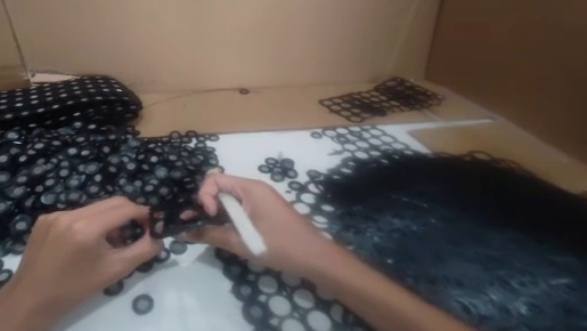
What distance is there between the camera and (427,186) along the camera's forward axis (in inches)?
22.04

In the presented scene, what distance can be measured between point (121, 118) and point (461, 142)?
21.63 inches

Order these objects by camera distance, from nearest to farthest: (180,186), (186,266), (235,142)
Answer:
(186,266)
(180,186)
(235,142)

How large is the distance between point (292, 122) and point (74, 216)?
0.437 m

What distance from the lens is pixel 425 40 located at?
77.7 cm

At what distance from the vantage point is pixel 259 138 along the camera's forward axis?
0.616 meters

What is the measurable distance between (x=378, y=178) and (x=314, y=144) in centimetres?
11.1

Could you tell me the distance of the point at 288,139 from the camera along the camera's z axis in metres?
0.621

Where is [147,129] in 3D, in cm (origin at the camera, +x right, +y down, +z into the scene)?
(-23.8, -6.8, 58.5)

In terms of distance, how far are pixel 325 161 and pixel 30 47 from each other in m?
0.560

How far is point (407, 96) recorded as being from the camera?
2.573 feet

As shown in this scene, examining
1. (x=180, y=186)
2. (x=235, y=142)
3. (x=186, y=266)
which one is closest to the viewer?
(x=186, y=266)

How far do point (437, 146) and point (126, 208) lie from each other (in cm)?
50.3

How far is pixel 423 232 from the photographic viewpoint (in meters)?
0.482

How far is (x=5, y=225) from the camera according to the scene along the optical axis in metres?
0.385

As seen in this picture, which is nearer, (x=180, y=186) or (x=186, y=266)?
(x=186, y=266)

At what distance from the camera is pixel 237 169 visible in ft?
1.785

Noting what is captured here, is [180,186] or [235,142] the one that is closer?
[180,186]

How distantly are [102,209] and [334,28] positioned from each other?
0.585 m

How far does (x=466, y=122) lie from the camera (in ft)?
2.443

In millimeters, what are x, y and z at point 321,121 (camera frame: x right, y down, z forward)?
(50, -100, 677)

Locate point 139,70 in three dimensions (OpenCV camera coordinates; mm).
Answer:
(-282, -220, 619)
